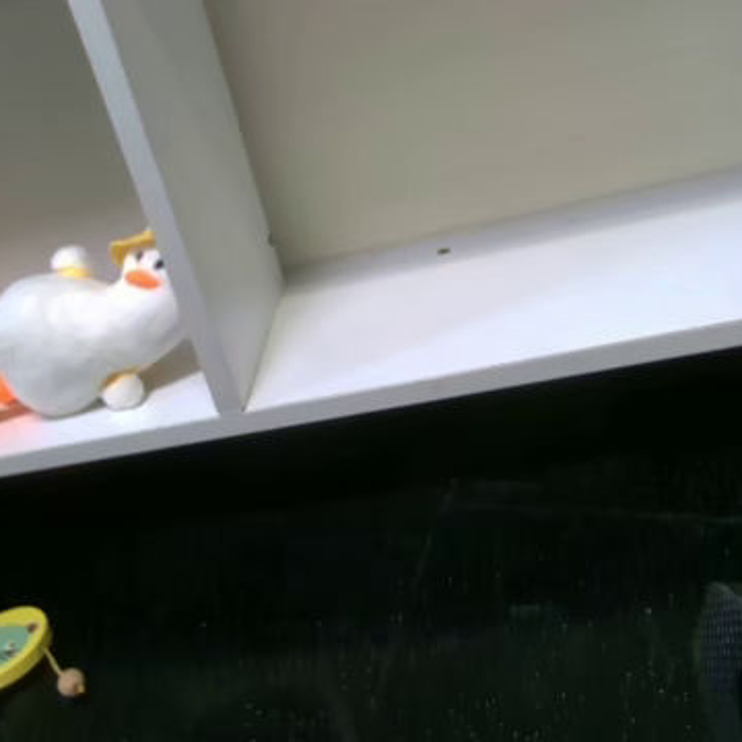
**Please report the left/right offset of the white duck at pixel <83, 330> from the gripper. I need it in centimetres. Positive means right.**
-11.4

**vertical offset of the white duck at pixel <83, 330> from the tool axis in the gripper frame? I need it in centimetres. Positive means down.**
6.6

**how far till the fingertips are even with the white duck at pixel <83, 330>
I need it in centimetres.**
23.4

